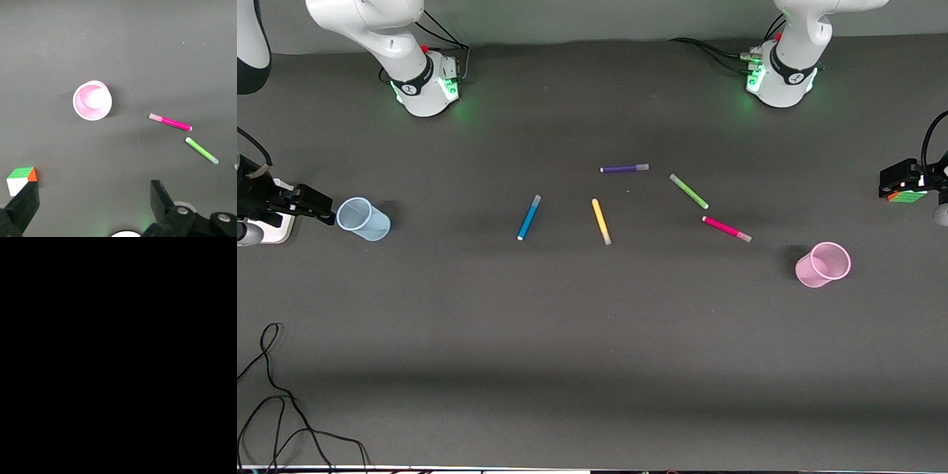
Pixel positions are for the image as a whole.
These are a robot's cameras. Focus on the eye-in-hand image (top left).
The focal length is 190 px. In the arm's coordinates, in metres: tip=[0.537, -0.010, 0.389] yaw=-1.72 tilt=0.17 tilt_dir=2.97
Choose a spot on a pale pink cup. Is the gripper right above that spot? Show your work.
Pale pink cup: pixel (92, 100)
Going straight down, the gripper lands at: (103, 113)
Gap right in the picture ~ -0.030 m
Gap up in the picture ~ 0.021 m
Picture right, in the arm's axes = (cos(yaw), sin(yaw)) = (cos(-1.72), sin(-1.72)) = (-0.149, -0.989)
Picture up, in the arm's axes = (-sin(yaw), cos(yaw)) = (0.989, -0.149)
Move = gap right * picture right + gap up * picture up = -0.030 * (-0.149, -0.989) + 0.021 * (0.989, -0.149) = (0.025, 0.027) m
New position = tip + move = (0.537, -0.010) + (0.025, 0.027) = (0.562, 0.017) m
Distance to move = sqrt(0.025**2 + 0.027**2) = 0.037 m
Lined up (within 0.02 m)? 0.037 >= 0.02, so no
